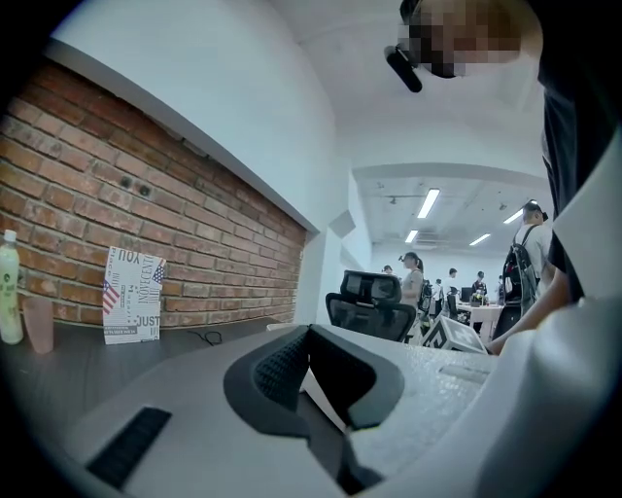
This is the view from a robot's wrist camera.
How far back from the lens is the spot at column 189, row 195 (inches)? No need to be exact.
18 in from the camera.

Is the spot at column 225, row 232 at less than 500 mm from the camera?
nope

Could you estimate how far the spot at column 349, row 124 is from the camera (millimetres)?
1559 mm, roughly.

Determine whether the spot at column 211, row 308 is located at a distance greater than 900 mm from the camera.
nope

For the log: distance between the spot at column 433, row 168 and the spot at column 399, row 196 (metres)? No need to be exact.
Roughly 1.93 m in a straight line.

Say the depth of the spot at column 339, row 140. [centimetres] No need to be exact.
About 155 cm from the camera.

